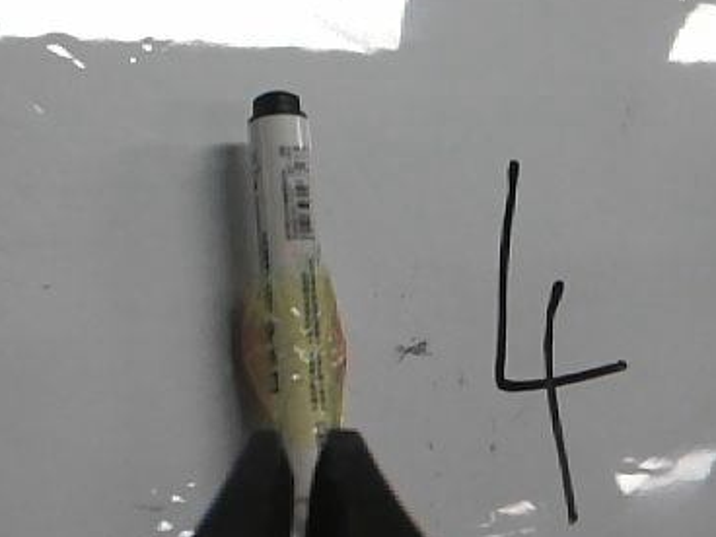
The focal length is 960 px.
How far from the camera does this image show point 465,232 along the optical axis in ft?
0.98

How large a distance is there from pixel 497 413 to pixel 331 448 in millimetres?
195

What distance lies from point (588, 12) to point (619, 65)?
0.02 metres

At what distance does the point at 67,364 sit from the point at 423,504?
110mm

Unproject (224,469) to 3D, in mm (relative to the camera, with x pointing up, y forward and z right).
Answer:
(-54, 257, -36)

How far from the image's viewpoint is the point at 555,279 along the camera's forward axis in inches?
12.28

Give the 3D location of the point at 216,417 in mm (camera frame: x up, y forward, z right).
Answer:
(-40, 257, -38)

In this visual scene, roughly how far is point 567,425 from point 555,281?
1.78 inches

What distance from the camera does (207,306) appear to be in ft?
0.85

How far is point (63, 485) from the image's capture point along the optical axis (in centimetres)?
23.9

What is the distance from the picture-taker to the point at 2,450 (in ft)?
0.77

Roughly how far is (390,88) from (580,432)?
0.405 feet

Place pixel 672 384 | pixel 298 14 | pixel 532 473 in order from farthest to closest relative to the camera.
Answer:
1. pixel 672 384
2. pixel 532 473
3. pixel 298 14

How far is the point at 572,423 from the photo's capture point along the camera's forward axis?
0.31 m

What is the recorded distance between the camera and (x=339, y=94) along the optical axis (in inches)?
11.18

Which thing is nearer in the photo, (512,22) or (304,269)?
(304,269)

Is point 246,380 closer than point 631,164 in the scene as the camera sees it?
Yes

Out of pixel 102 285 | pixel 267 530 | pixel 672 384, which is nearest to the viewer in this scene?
pixel 267 530

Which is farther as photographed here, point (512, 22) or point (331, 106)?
point (512, 22)

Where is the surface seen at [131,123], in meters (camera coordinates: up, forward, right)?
(0.039, 0.254, -0.061)

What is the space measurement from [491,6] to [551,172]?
0.06 meters

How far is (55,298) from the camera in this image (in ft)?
0.79

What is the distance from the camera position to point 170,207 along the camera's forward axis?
0.842ft
